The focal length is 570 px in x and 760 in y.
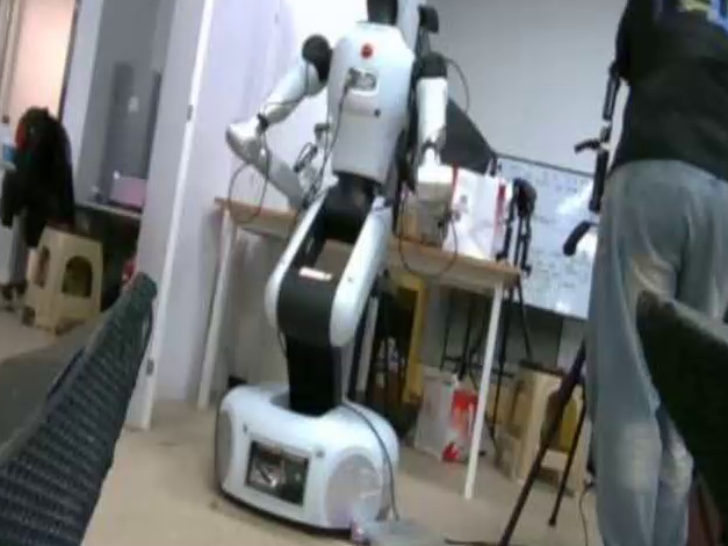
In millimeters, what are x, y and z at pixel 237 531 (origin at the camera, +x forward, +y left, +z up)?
(1281, 293, -451)

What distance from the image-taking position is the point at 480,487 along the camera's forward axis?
2.22m

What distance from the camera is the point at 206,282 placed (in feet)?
7.36

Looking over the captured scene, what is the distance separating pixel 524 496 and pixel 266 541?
714 mm

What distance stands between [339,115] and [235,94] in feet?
2.77

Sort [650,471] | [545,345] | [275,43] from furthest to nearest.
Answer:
[545,345], [275,43], [650,471]

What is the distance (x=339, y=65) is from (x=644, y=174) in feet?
2.90

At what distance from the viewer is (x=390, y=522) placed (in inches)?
57.88

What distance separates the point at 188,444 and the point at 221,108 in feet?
3.45

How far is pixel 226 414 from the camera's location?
4.825 ft

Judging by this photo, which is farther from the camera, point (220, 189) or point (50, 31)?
point (50, 31)

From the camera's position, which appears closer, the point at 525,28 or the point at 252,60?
the point at 252,60

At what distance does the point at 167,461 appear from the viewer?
62.51 inches

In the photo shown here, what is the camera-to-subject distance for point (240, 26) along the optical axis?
2.41 metres

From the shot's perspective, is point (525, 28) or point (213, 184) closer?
point (213, 184)

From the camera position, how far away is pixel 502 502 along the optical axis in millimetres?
2081

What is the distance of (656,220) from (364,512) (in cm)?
89.2

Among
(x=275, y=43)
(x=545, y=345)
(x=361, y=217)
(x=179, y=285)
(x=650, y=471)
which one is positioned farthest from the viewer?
(x=545, y=345)

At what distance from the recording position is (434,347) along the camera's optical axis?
3.71m

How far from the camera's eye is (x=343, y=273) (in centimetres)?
147.9

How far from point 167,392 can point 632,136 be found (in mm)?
1691

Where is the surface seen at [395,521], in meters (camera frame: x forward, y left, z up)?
(1.479, -0.084, -0.497)

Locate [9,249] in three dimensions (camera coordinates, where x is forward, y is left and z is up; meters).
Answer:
(3.530, 2.239, 0.111)
